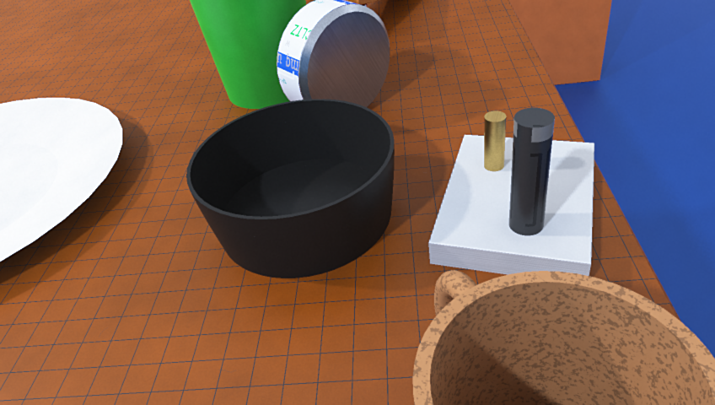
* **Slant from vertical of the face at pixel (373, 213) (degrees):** 7
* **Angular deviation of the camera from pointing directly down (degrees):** 52
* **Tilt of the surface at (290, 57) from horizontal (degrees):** 64
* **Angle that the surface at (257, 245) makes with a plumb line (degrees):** 7
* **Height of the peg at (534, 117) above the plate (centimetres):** 6.4
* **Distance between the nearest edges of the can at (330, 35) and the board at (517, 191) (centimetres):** 9.4
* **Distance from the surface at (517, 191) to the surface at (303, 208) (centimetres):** 13.1
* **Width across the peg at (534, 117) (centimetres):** 1.7
